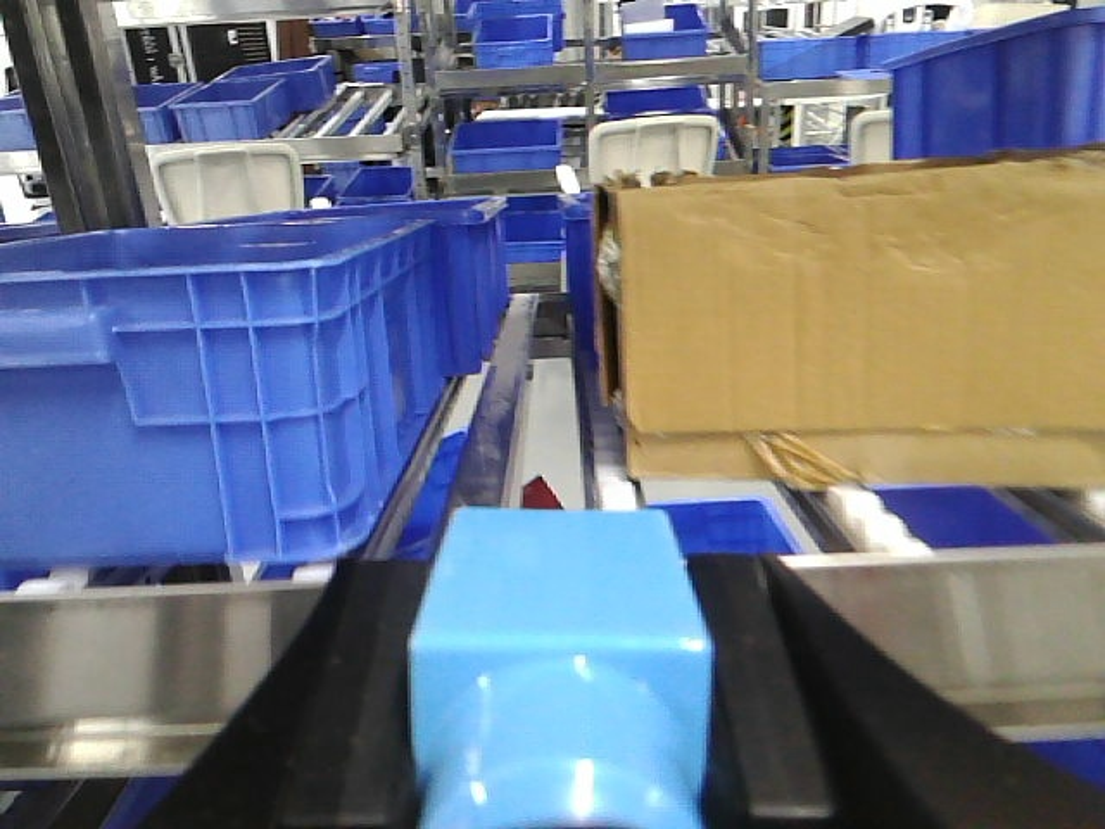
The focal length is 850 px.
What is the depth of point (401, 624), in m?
0.095
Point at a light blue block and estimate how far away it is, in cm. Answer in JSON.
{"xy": [563, 674], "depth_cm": 8.6}
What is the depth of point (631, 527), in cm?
10.7
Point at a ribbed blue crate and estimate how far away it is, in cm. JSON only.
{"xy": [223, 417], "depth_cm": 45.5}
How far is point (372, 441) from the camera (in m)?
0.529
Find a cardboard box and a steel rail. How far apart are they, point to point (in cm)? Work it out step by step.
Cardboard box: at (864, 310), depth ≈ 51.1 cm
Steel rail: at (173, 664), depth ≈ 41.9 cm
Gap in the image plane ≈ 41.5 cm
Depth gap = 51.1 - 41.9 = 9.2 cm
Straight-line distance = sqrt(gap in the image plane^2 + depth gap^2) = sqrt(41.5^2 + 9.2^2) = 42.5 cm
